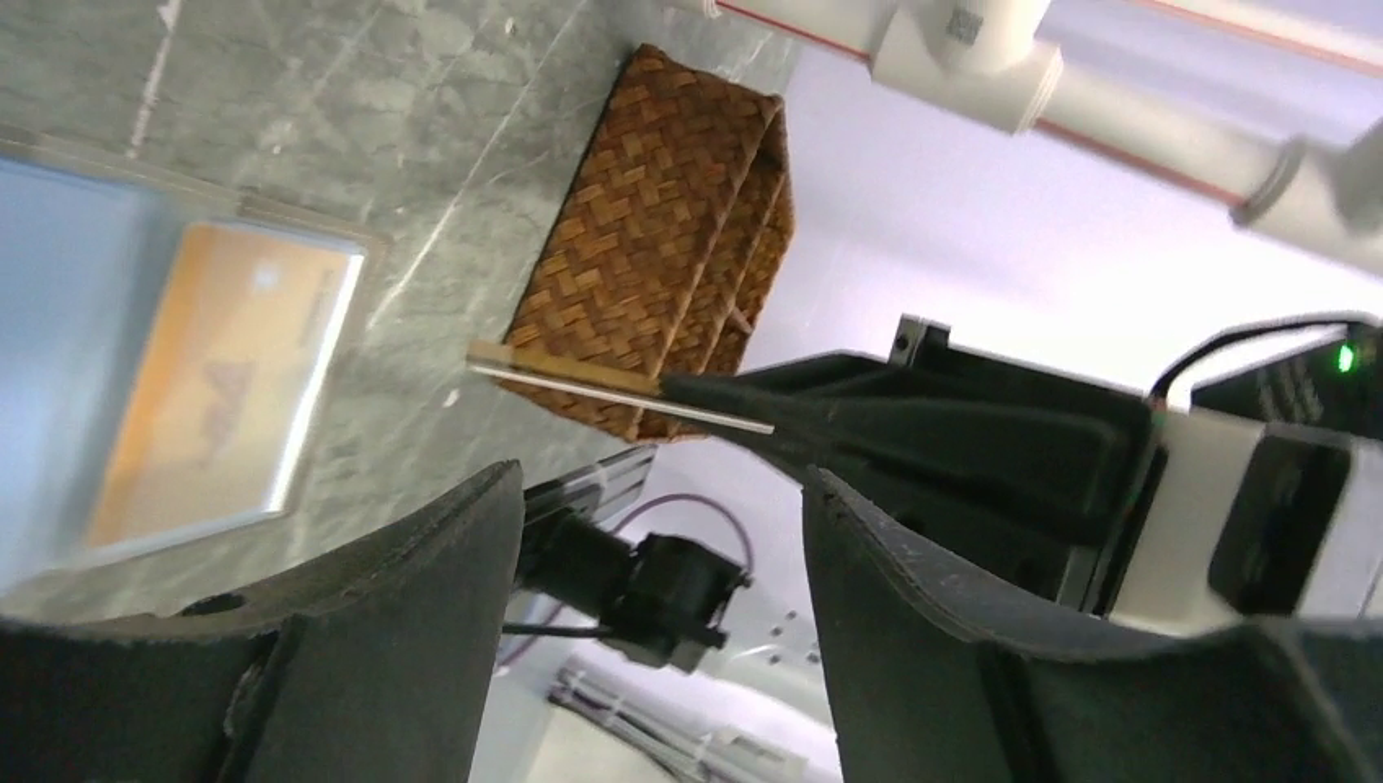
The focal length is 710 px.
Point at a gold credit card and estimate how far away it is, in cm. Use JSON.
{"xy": [256, 292], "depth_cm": 18.4}
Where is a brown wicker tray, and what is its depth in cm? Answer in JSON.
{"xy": [669, 237], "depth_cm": 34.0}
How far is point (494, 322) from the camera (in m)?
0.34
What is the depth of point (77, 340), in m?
0.15
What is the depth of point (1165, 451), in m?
0.17
